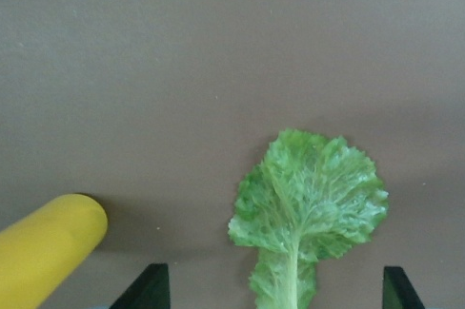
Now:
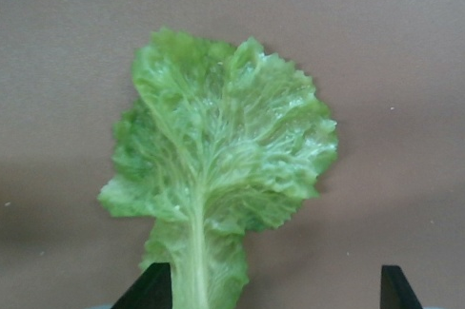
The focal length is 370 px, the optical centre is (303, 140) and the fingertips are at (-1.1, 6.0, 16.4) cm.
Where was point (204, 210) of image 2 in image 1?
[298, 246]
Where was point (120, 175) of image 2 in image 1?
[238, 216]
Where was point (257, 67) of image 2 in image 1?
[342, 156]
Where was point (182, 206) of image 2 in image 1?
[285, 243]
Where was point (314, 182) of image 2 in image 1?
[371, 232]
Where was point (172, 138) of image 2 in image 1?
[285, 199]
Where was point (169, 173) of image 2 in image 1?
[273, 218]
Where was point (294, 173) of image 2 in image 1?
[359, 226]
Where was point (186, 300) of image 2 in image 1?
[282, 304]
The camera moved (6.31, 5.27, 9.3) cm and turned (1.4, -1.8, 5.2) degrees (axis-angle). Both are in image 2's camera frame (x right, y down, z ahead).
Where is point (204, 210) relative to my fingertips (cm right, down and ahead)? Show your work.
In image 1: (298, 246)
Lens distortion: small
Without the rotation = (298, 246) rotated by (-1.4, 1.8, -5.2) degrees = (320, 255)
Disparity in x = 320 - 204 = 116 px
Pixels from centre = 320 - 303 = 17 px
Depth = (focal length * move right - pixels from centre * move ahead) / disparity = (370 * 6.31 - 17 * 9.3) / 116 = (2334.7 - 158.1) / 116 = 2176.6 / 116 = 18.8 cm
Right of the camera = (x - centre x) * depth / focal length = (204 - 303) * 18.8 / 370 = -5.0 cm
Down from the camera = (y - centre y) * depth / focal length = (210 - 140) * 18.8 / 370 = 3.6 cm
From the fingertips = (right, down, depth) - fingertips = (-5.0, 3.6, 18.8) - (-1.1, 6.0, 16.4) = (-3.9, -2.4, 2.4) cm
Would the fingertips close on that exact spot? no
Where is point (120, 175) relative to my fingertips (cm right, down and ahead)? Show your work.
In image 1: (238, 216)
Lens distortion: small
Without the rotation = (238, 216) rotated by (-1.4, 1.8, -5.2) degrees = (257, 230)
Disparity in x = 257 - 120 = 137 px
Pixels from centre = 257 - 303 = -46 px
Depth = (focal length * move right - pixels from centre * move ahead) / disparity = (370 * 6.31 - (-46) * 9.3) / 137 = (2334.7 - (-427.8)) / 137 = 2762.5 / 137 = 20.2 cm
Right of the camera = (x - centre x) * depth / focal length = (120 - 303) * 20.2 / 370 = -10.0 cm
Down from the camera = (y - centre y) * depth / focal length = (175 - 140) * 20.2 / 370 = 1.9 cm
From the fingertips = (right, down, depth) - fingertips = (-10.0, 1.9, 20.2) - (-1.1, 6.0, 16.4) = (-8.9, -4.1, 3.8) cm
Would the fingertips close on that exact spot? no
